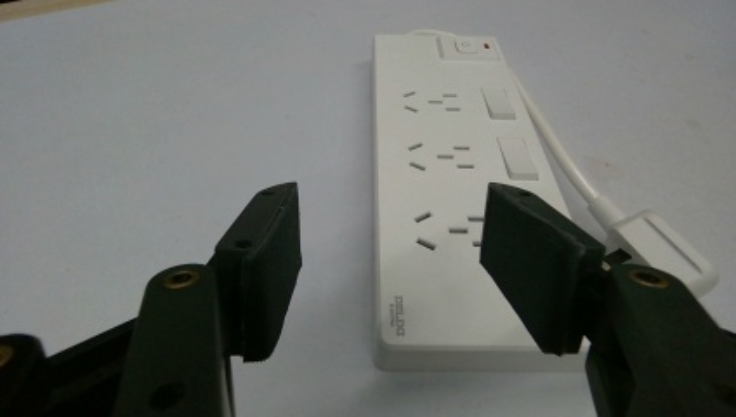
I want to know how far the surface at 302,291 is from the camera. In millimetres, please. 168
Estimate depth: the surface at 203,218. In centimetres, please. 19.2
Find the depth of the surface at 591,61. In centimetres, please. 28.5
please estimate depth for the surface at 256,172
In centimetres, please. 21.2
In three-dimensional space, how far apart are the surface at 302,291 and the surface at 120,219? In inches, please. 4.1
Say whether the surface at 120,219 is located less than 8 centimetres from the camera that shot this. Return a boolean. False
